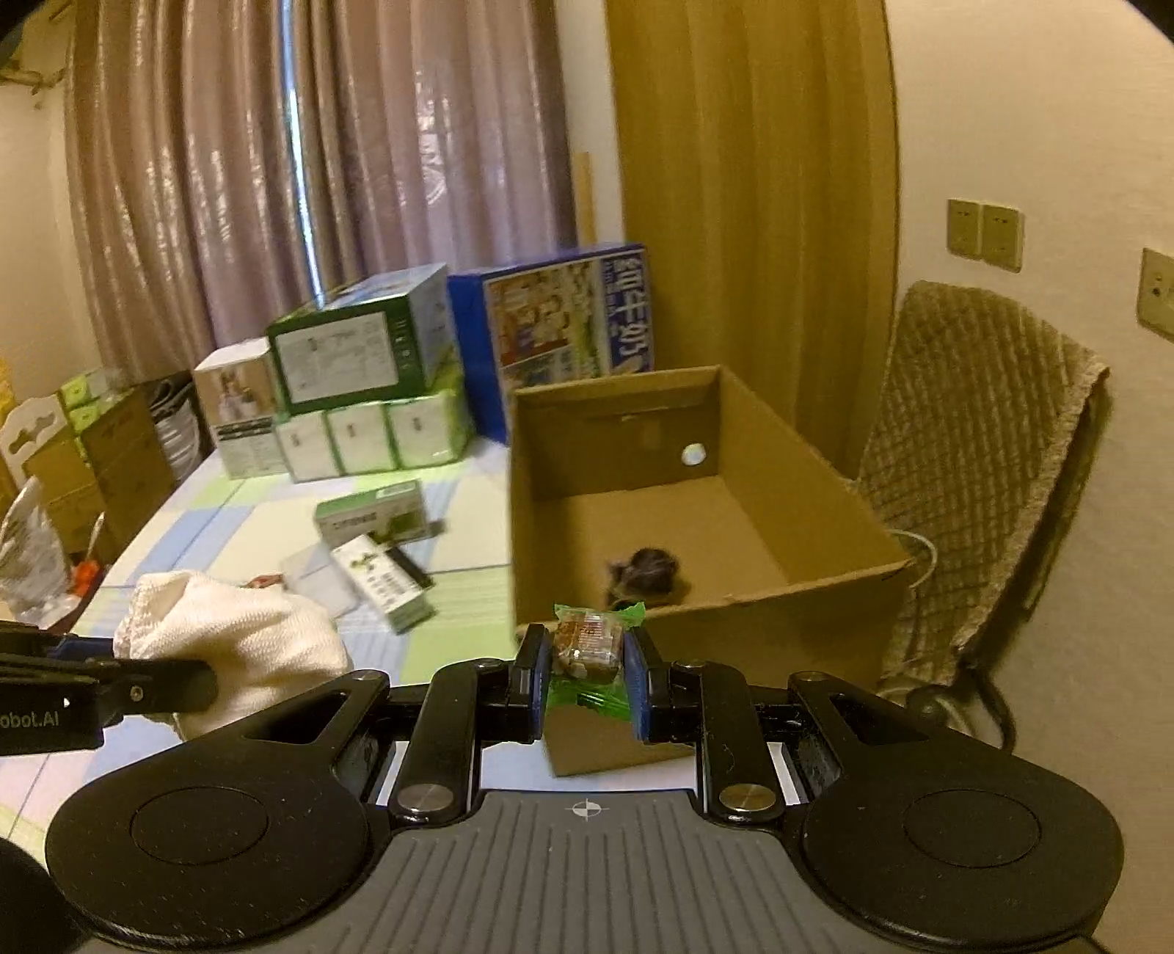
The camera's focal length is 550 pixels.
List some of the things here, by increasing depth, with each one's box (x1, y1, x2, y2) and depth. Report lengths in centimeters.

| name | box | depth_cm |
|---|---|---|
| white cloth | [114, 571, 353, 740] | 16.5 |
| dark brown object | [608, 547, 679, 610] | 43.3 |
| green white box | [332, 536, 433, 633] | 45.4 |
| cardboard box | [511, 368, 910, 775] | 45.7 |
| green white box | [315, 480, 431, 549] | 53.9 |
| cardboard box | [267, 264, 455, 413] | 61.1 |
| quilted chair cover | [858, 282, 1107, 685] | 63.6 |
| cardboard box | [192, 338, 280, 433] | 64.9 |
| green white box | [387, 360, 473, 468] | 67.4 |
| green white box | [275, 412, 342, 482] | 67.7 |
| beige curtain | [608, 0, 897, 473] | 70.3 |
| cardboard box | [449, 244, 654, 443] | 71.9 |

